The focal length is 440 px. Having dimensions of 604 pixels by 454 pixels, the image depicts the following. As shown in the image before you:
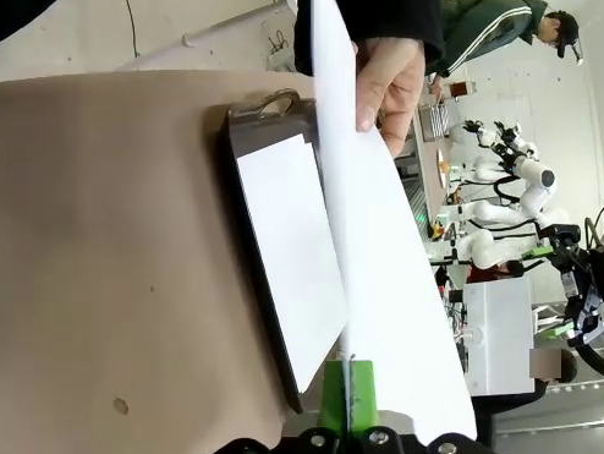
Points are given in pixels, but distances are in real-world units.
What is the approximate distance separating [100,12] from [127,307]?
143.0 centimetres

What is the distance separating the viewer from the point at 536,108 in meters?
3.939

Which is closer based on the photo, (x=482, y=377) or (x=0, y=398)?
(x=0, y=398)

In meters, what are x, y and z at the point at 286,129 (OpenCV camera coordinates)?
(-0.021, -0.133, 0.593)

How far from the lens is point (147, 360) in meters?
0.326

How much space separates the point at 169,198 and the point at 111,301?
0.110 meters

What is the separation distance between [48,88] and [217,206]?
212mm

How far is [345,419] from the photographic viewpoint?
0.113 m

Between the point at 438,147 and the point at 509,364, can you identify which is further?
the point at 438,147

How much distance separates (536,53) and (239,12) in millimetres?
3212

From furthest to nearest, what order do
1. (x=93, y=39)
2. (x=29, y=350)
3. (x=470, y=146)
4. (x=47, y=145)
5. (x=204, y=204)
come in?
(x=470, y=146) > (x=93, y=39) > (x=204, y=204) > (x=47, y=145) > (x=29, y=350)

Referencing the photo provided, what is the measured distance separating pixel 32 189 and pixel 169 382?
0.191m

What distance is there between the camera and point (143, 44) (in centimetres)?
153.1

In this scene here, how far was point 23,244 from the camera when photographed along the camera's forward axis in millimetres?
241

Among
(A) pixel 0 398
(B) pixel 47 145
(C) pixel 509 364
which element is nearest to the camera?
(A) pixel 0 398

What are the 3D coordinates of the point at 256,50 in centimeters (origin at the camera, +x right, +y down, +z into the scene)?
(-25.5, -95.6, 226.7)

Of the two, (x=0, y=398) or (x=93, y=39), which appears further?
(x=93, y=39)

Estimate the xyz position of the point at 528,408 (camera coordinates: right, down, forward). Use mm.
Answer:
(2191, 1741, 3635)

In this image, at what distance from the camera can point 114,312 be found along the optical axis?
0.304 meters

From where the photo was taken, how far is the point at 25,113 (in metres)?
0.248

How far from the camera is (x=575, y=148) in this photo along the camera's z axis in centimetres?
386.4

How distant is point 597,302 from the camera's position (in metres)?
0.454

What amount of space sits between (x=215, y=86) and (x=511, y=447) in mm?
4044
